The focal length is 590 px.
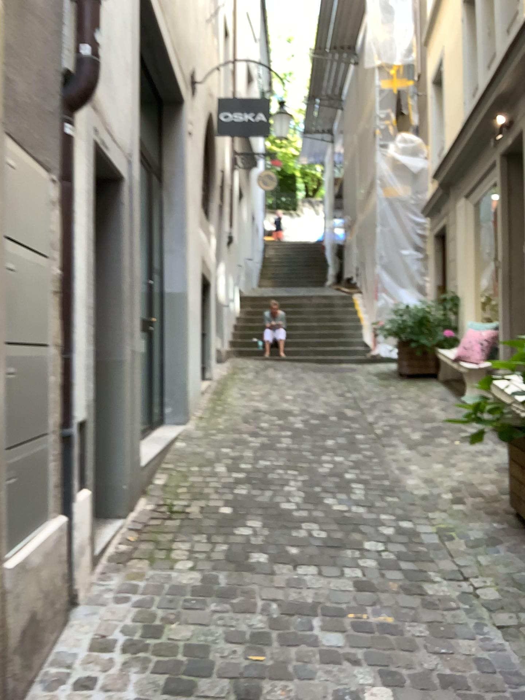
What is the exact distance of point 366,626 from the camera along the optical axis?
90.7 inches

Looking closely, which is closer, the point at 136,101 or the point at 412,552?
the point at 412,552

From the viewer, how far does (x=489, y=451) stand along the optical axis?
4.57 meters

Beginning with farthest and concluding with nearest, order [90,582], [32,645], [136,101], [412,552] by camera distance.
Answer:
[136,101]
[412,552]
[90,582]
[32,645]

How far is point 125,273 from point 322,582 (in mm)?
2056

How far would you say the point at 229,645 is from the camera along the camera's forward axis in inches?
84.4

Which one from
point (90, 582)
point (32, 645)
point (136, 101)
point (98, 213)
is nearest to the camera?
point (32, 645)

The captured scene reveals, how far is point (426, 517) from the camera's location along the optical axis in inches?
135

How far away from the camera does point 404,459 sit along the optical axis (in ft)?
14.9

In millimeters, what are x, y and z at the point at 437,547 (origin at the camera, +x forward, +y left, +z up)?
(3037, -896, -1025)

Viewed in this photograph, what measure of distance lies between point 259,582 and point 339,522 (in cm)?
85

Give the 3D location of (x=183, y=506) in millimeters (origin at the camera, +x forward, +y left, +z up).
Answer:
(3510, 479, -941)

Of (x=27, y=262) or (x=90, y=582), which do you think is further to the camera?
(x=90, y=582)

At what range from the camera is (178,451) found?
4.62 meters

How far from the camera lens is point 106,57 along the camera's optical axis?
3260mm

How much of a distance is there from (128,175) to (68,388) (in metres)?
1.63

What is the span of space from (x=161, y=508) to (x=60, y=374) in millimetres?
1479

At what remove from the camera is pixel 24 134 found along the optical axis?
6.33ft

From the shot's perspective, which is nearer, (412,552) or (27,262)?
(27,262)

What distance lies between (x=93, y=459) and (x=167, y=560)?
775 mm

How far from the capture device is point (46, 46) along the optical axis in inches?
84.1

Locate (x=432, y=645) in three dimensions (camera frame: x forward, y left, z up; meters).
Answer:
(2.20, -0.63, -1.11)

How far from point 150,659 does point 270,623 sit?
1.61 feet
